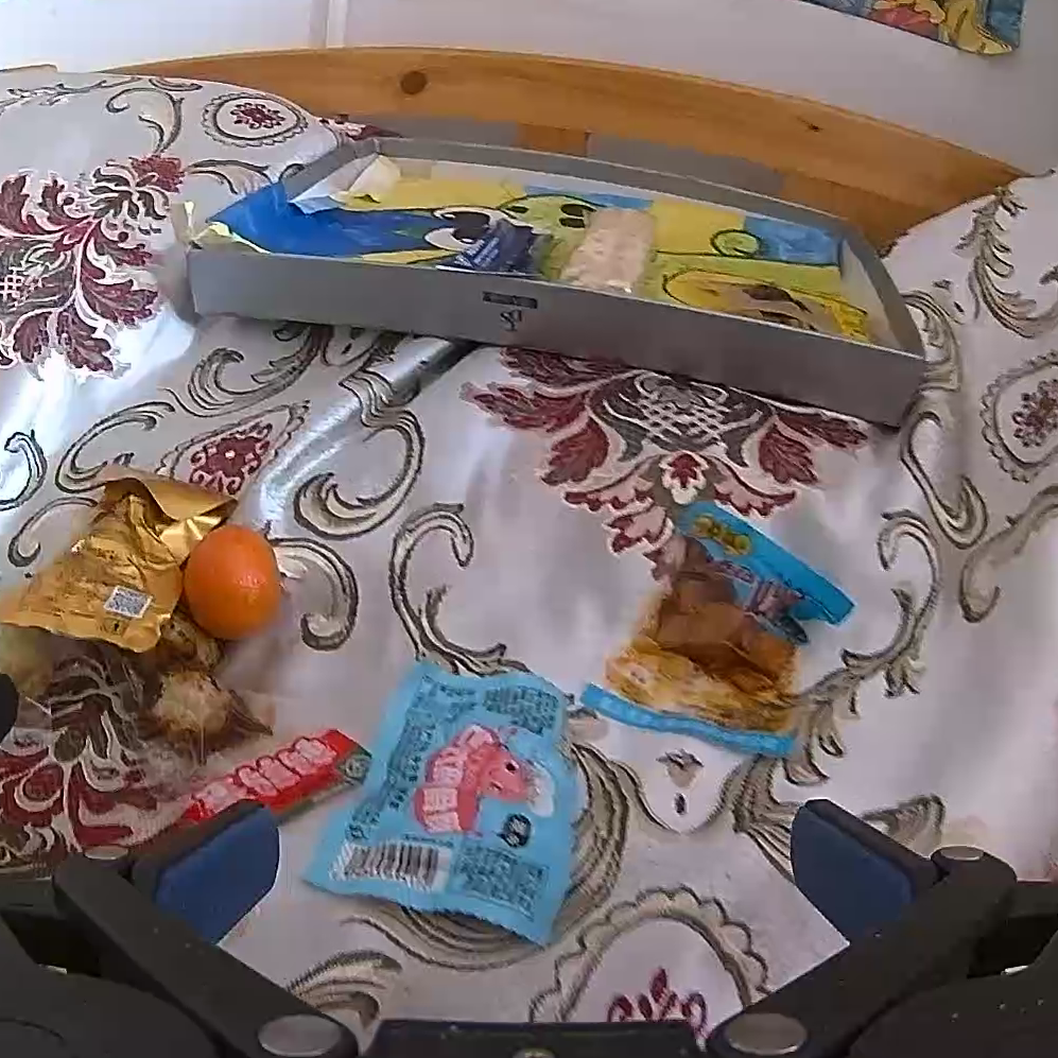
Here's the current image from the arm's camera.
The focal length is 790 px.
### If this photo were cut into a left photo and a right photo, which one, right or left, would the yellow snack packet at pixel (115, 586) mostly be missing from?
Right

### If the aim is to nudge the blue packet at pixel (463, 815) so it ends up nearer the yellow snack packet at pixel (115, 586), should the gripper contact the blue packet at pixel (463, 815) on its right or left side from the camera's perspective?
Right

